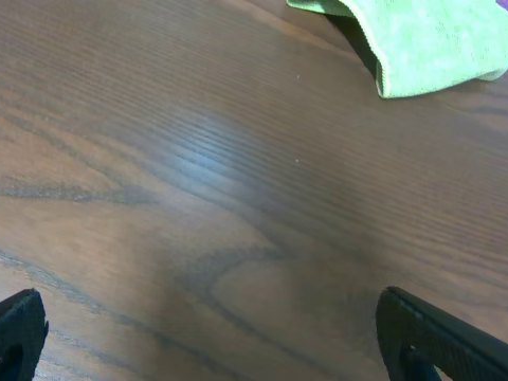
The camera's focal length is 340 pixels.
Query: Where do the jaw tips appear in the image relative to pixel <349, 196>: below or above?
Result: below
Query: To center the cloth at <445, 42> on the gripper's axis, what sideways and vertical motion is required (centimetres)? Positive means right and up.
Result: (18.9, 6.5)
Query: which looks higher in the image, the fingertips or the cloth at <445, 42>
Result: the cloth at <445, 42>
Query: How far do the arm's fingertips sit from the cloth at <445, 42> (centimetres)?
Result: 30.1
